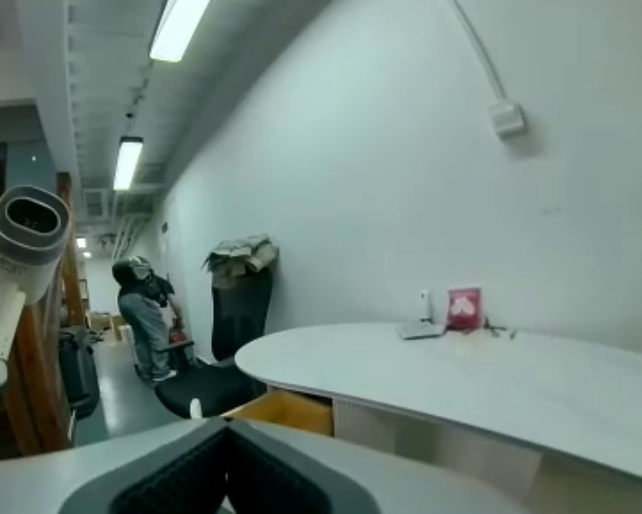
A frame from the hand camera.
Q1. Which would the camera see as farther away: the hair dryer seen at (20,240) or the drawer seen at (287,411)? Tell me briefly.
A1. The drawer.

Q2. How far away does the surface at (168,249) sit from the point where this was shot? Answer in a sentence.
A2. I'd estimate 316 centimetres.

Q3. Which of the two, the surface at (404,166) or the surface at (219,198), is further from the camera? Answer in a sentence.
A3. The surface at (219,198) is the farther one.

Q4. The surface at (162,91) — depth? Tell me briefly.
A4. Depth: 176 centimetres.

